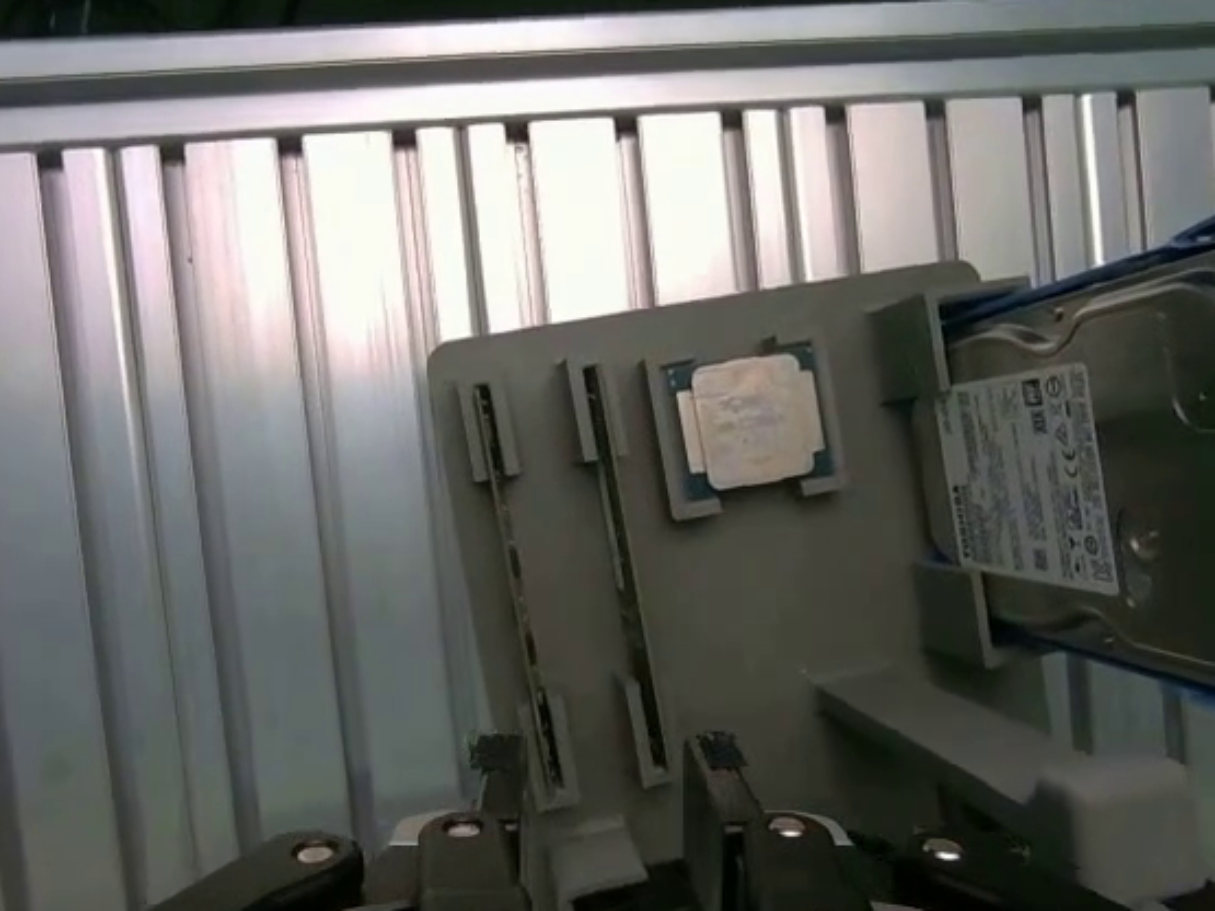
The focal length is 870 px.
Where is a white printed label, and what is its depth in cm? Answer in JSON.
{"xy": [1027, 487], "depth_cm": 25.2}
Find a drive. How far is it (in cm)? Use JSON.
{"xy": [1104, 471], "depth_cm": 22.0}
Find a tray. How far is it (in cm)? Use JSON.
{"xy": [745, 662], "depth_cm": 31.0}
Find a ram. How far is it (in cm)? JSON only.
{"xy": [627, 561], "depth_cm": 28.6}
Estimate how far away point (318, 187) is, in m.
0.302
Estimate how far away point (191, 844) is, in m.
0.298
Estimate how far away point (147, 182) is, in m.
0.296
